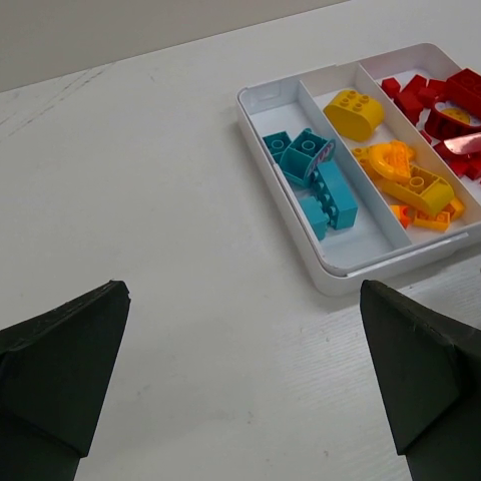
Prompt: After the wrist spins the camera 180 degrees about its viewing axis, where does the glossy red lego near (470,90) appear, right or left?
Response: left

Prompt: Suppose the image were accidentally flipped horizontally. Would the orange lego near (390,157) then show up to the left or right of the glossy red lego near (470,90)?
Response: right

